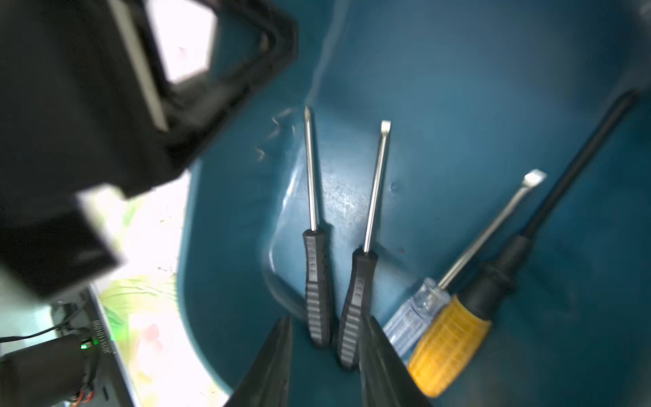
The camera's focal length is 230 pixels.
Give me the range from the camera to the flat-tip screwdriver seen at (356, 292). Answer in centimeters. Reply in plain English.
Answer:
The range from the camera to the flat-tip screwdriver seen at (356, 292) is 13.4 cm.
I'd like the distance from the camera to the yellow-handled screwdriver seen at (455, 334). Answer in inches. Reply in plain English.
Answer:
The estimated depth of the yellow-handled screwdriver seen at (455, 334) from the camera is 4.5 in.
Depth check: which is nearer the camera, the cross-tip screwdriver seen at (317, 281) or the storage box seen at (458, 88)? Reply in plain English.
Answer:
Between the storage box seen at (458, 88) and the cross-tip screwdriver seen at (317, 281), the nearer to the camera turns out to be the storage box.
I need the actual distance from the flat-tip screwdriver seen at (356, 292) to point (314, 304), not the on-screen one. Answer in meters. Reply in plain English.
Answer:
Straight-line distance, the flat-tip screwdriver seen at (356, 292) to point (314, 304): 0.028 m.
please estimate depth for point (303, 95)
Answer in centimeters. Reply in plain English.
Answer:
Point (303, 95) appears at a camera distance of 13.4 cm.
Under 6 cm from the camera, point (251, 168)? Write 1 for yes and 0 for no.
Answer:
0
